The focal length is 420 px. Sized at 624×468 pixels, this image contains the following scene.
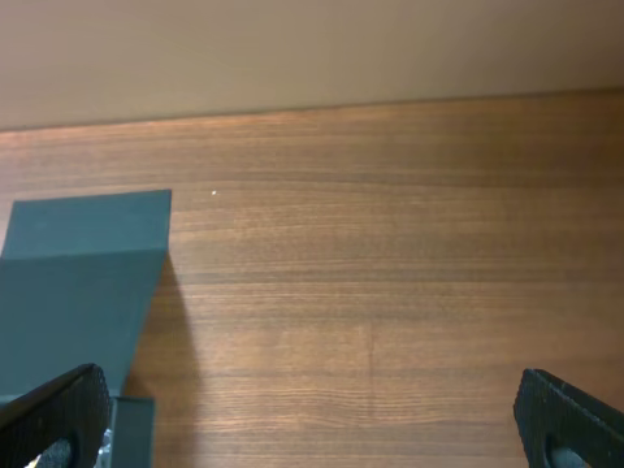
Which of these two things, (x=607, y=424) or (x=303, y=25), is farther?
(x=303, y=25)

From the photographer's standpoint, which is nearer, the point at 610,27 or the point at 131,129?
the point at 610,27

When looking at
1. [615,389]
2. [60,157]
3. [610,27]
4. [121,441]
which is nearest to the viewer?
[121,441]

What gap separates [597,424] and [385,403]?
376 millimetres

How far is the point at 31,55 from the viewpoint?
17.94 inches

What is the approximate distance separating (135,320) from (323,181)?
261mm

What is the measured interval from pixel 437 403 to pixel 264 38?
0.420 metres

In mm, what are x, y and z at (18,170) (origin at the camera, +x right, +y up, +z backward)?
(-380, 82, -542)

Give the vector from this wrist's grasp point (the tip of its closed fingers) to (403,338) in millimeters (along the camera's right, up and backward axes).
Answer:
(96, -75, -347)

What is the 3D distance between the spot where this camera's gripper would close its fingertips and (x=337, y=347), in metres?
0.358

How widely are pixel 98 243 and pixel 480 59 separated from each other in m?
0.504

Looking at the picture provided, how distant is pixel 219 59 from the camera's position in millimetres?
477

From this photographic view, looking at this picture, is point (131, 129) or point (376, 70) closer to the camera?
point (376, 70)

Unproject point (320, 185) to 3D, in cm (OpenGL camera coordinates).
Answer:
(1.1, 6.0, -51.7)

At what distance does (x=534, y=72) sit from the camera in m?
0.521

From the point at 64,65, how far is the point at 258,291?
1.106 feet

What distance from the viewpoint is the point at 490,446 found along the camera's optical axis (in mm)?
401

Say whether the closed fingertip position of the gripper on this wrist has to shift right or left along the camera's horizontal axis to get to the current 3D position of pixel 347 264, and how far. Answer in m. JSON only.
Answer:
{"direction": "right", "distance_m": 0.040}

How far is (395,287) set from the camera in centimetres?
46.4

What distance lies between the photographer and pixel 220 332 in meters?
0.453

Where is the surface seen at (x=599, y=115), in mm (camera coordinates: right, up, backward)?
(374, 155, -541)

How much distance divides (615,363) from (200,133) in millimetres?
542

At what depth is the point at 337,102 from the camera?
1.824 feet

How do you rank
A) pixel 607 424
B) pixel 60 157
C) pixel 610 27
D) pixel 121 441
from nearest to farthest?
pixel 607 424
pixel 121 441
pixel 610 27
pixel 60 157

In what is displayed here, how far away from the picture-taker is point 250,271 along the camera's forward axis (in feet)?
1.567

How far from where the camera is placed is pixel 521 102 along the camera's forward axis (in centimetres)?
55.4

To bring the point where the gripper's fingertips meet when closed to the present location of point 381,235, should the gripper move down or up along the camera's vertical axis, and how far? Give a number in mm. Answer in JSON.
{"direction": "up", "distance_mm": 33}
